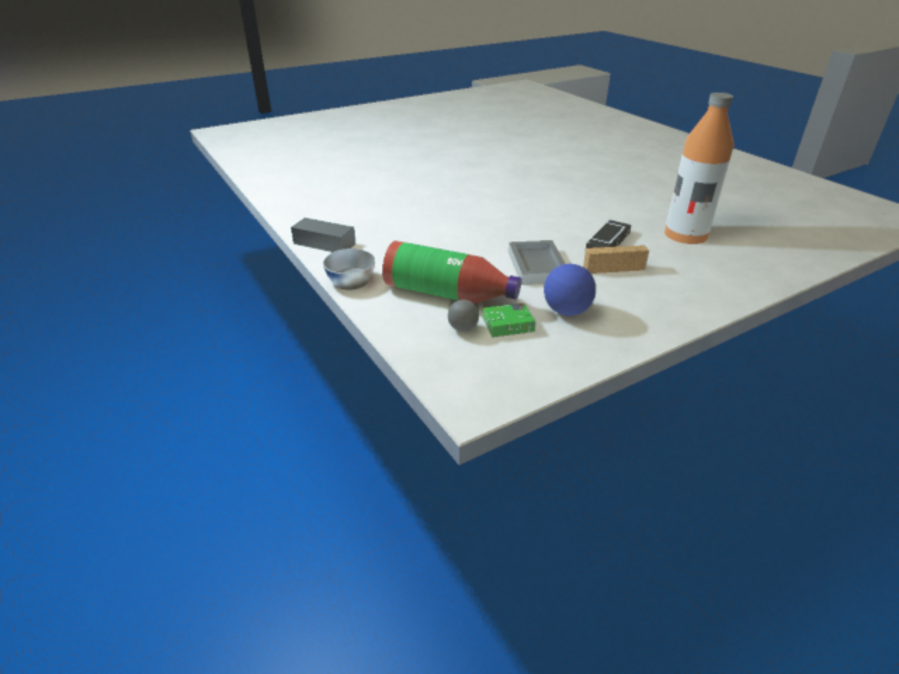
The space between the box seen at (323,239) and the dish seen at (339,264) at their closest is 0.043 m.
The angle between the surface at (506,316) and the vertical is 89°.
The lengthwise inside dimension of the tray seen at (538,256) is 0.082 m.
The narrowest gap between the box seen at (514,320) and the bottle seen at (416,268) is 0.006 m.
